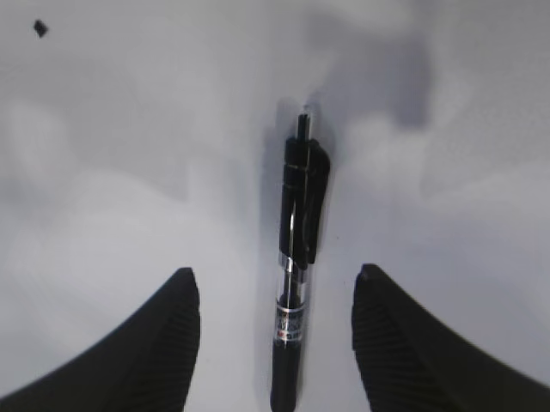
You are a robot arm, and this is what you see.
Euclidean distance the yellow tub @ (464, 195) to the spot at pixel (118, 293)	No yellow tub in this image
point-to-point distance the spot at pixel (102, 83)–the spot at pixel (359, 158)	94 mm
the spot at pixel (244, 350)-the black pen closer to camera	The black pen
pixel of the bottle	Bottle not found
